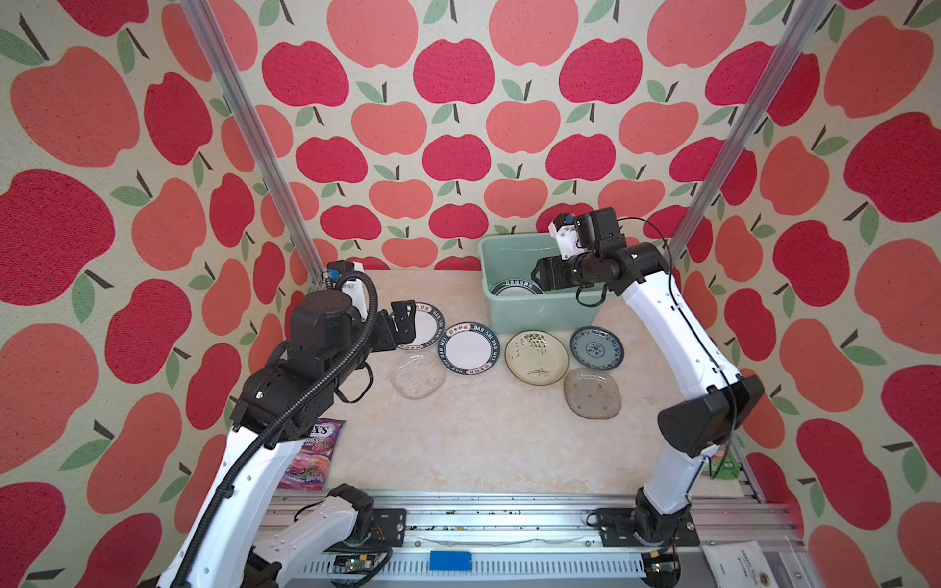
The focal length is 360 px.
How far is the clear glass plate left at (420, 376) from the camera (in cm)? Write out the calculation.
Physical size ≈ 15.3 cm
Edges: (400, 395), (440, 356)
Apparent size = √((440 - 400)² + (395 - 356)²) = 56 px
Depth = focal length × physical size / apparent size = 360 × 15.3 / 56 = 98.4 cm
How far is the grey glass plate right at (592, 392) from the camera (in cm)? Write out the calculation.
Physical size ≈ 14.1 cm
Edges: (592, 367), (592, 417)
Apparent size = 417 - 367 = 50 px
Depth = focal length × physical size / apparent size = 360 × 14.1 / 50 = 101.5 cm
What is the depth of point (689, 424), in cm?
48.3
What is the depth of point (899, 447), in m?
0.570
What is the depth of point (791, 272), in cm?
76.8
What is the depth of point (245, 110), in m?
0.840
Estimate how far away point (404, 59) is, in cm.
80.7
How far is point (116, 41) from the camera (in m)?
0.551
